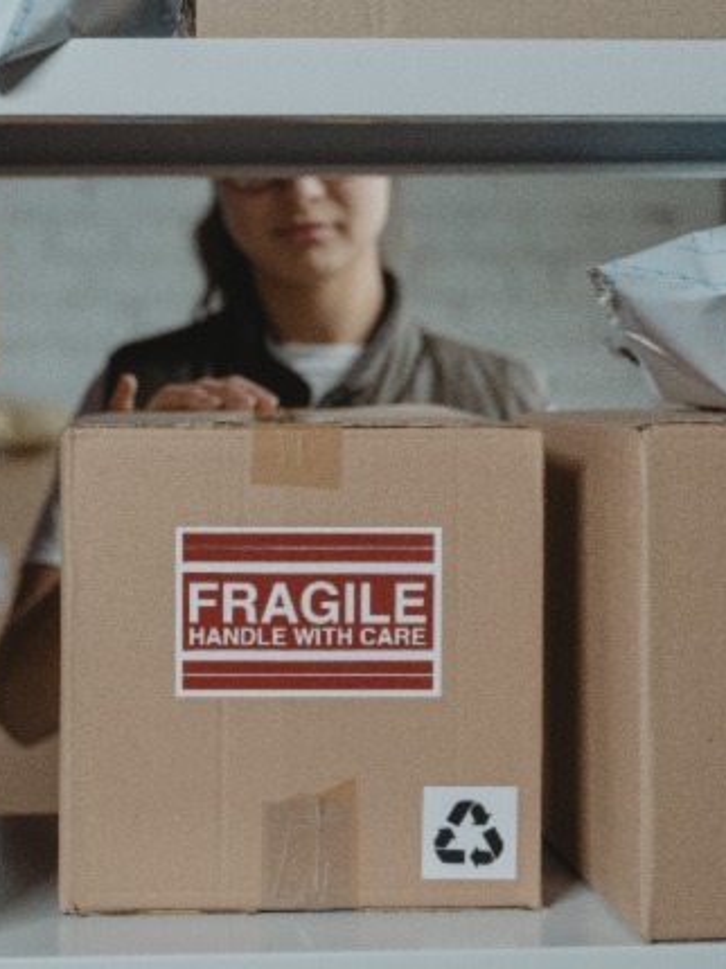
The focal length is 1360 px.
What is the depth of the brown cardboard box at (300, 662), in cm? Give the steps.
Edges: (303, 415), (300, 911)
Actual size ≈ 28.7 cm
Apparent size = √((303 − 300)² + (911 − 415)²) = 496 px
Distance = focal length × actual size ÷ apparent size = 1360 × 28.7 ÷ 496 = 78.7 cm
